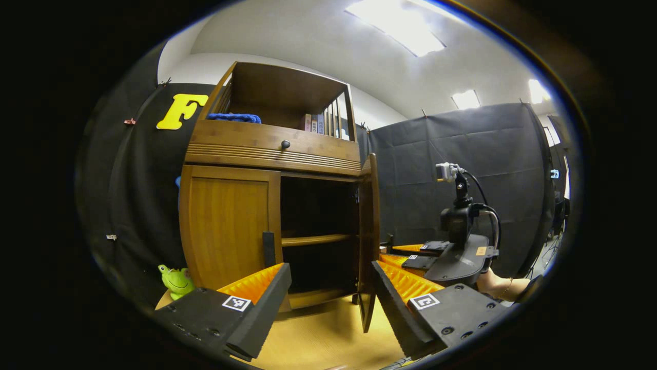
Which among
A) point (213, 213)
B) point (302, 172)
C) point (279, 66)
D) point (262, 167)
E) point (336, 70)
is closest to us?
point (213, 213)

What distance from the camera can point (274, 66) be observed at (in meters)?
0.561

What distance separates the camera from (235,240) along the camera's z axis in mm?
364

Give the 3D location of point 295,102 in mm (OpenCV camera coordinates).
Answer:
(-190, -569, 852)

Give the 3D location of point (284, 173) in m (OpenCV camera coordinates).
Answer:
(-0.123, -0.041, 0.462)

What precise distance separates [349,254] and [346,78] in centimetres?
276.5

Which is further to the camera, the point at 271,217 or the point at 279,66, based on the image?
the point at 279,66

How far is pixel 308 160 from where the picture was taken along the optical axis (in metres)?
0.494

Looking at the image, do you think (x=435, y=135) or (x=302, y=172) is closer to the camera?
(x=302, y=172)

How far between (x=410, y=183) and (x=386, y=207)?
30.0 centimetres

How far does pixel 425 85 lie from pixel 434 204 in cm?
231.7

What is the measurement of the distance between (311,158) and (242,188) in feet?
0.752

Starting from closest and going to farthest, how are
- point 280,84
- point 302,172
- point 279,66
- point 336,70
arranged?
point 302,172, point 279,66, point 280,84, point 336,70

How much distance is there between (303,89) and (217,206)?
79.6cm

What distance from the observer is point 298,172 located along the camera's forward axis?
19.16 inches

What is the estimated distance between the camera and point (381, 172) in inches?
56.19

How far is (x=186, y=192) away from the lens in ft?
1.010

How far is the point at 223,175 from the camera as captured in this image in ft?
1.204

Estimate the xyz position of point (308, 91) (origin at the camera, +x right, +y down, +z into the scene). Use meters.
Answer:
(-0.106, -0.607, 0.776)

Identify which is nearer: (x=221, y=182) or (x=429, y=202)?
(x=221, y=182)

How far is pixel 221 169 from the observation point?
1.201 feet

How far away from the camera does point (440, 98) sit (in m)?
1.965

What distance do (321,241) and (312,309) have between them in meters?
0.382
